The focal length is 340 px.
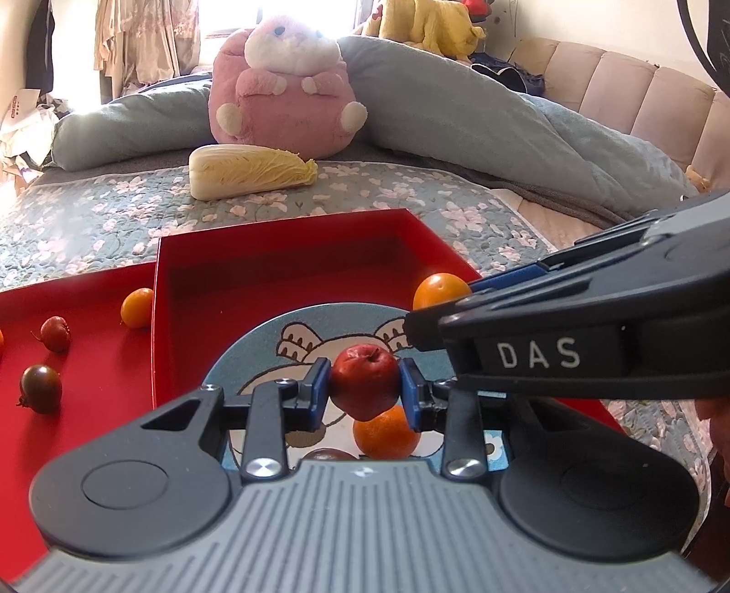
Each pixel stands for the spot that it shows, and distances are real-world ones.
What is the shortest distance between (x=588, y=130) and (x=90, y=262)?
100.3 cm

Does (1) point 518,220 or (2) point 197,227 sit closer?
(2) point 197,227

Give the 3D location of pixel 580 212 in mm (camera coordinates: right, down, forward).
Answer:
(455, -159, 608)

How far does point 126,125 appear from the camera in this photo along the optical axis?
55.4 centimetres

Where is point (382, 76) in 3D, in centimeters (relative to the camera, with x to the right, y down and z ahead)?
(3.8, -48.4, 67.5)

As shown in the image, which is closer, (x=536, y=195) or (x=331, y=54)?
(x=331, y=54)

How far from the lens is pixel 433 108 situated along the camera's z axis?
0.658m

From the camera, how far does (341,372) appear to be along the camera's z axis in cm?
13.7

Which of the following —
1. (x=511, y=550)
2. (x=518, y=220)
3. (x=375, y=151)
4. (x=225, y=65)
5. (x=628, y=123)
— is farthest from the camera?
(x=628, y=123)

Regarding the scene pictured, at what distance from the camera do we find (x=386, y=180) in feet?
1.868

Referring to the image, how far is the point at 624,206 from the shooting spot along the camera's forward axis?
0.596m

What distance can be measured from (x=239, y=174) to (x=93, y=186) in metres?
0.347

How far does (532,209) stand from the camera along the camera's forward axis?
1.979ft

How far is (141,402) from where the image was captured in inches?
7.67

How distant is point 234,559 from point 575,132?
0.913 meters

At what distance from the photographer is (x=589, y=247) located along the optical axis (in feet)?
0.387

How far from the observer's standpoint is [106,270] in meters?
0.254

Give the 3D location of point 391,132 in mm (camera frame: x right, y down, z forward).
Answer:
(58, -351, 712)

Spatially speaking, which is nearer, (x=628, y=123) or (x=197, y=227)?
(x=197, y=227)

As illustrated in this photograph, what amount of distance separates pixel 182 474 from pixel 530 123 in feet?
2.683

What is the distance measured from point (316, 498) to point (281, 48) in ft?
2.225

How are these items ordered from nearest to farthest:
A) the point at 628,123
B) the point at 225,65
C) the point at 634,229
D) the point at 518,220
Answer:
the point at 634,229
the point at 518,220
the point at 225,65
the point at 628,123

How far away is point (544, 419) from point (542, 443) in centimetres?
1.8
